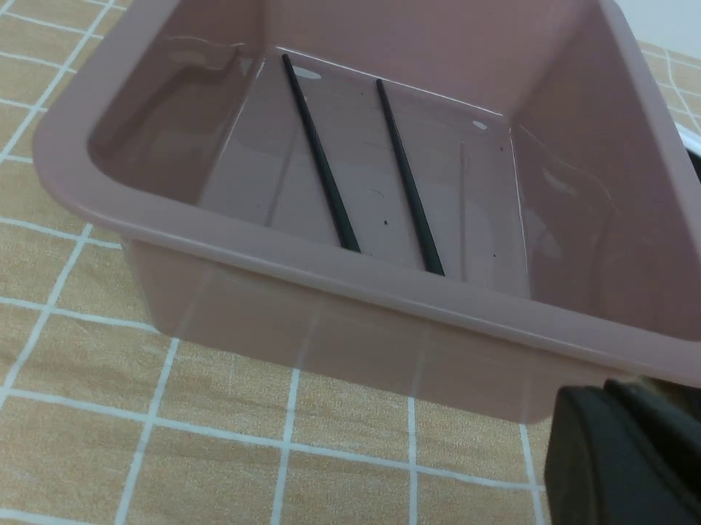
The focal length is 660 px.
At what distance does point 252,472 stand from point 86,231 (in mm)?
128

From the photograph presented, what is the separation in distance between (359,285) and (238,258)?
0.033 metres

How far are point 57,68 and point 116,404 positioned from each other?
20.8 centimetres

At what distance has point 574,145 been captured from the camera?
355 millimetres

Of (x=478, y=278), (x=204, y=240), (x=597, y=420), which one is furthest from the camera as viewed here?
(x=478, y=278)

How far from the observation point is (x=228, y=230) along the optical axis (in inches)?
7.02

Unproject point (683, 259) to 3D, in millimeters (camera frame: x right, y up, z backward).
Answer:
(122, 1, -243)

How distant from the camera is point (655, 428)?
0.100m

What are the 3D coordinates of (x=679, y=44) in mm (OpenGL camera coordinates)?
(302, 200, -612)

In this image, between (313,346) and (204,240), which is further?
(313,346)

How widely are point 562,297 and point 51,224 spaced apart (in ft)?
0.751

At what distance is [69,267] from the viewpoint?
0.869 feet

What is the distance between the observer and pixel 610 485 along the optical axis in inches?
3.44

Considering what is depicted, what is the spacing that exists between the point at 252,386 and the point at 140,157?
3.68 inches

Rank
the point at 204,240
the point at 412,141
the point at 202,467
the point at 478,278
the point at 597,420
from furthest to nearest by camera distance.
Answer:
1. the point at 412,141
2. the point at 478,278
3. the point at 202,467
4. the point at 204,240
5. the point at 597,420

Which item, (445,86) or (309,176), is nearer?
(309,176)

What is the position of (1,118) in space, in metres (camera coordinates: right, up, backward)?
(-0.165, 0.068, -0.313)

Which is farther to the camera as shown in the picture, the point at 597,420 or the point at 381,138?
the point at 381,138

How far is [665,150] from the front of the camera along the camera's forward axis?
0.928ft

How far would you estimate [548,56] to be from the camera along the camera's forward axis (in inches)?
16.45

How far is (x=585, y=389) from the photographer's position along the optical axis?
111 millimetres

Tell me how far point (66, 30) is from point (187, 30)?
0.148 m

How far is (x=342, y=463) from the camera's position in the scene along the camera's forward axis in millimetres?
239
